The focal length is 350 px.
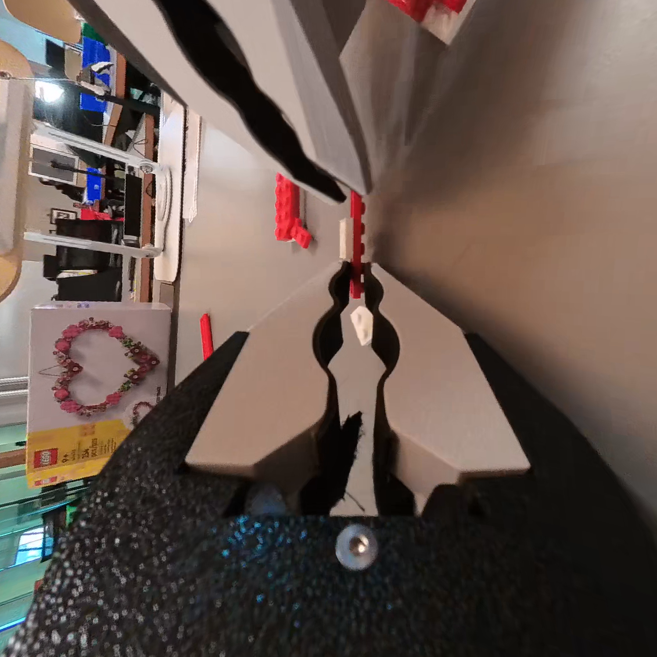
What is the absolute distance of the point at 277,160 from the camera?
12.5cm

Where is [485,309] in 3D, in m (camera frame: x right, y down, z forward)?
(0.050, -0.006, 0.108)

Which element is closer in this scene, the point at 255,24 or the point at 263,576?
the point at 263,576

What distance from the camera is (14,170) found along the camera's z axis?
1.265ft

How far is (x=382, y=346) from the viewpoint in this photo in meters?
0.102

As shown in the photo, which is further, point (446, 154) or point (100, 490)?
point (446, 154)

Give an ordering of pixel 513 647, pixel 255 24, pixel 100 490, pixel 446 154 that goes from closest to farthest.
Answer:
pixel 513 647 → pixel 100 490 → pixel 255 24 → pixel 446 154

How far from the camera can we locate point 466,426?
0.071 meters

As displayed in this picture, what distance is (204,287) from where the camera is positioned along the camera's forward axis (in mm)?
365

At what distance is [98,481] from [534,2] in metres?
0.157

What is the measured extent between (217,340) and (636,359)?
0.998 feet

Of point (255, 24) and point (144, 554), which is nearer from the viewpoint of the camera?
point (144, 554)

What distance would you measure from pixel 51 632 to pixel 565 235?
122 mm

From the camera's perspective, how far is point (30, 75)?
0.419 m

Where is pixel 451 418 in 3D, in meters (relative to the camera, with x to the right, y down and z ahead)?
(0.026, 0.018, 0.073)

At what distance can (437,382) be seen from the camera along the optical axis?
80 mm

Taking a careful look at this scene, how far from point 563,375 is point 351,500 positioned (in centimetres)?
11.4

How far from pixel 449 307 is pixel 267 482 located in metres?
0.082

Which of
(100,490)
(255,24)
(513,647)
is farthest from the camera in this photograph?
(255,24)

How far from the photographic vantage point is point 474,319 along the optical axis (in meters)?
0.111

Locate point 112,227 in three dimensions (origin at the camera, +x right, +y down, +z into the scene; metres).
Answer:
(-1.861, -0.899, 3.170)

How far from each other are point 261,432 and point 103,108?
243.3 cm

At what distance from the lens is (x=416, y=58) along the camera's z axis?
0.416 ft
